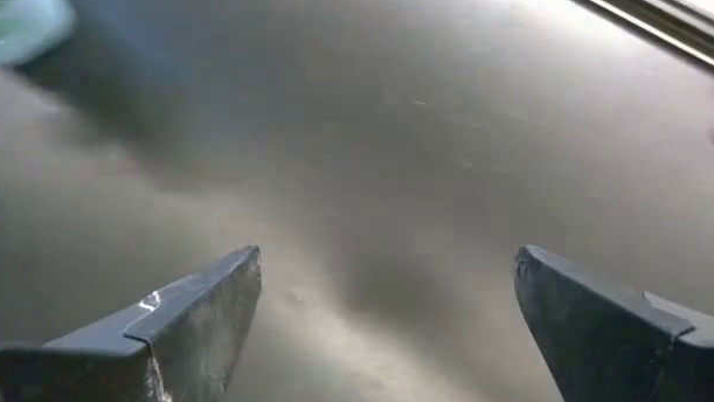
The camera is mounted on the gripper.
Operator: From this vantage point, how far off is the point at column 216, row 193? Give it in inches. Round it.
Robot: 13 in.
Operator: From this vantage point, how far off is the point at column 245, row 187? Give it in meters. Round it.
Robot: 0.33 m.
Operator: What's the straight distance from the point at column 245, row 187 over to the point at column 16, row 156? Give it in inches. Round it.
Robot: 9 in.
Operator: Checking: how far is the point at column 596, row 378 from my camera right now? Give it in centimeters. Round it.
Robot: 8 cm.
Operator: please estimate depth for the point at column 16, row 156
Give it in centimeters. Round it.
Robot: 36 cm.
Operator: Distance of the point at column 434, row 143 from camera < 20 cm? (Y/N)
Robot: N.
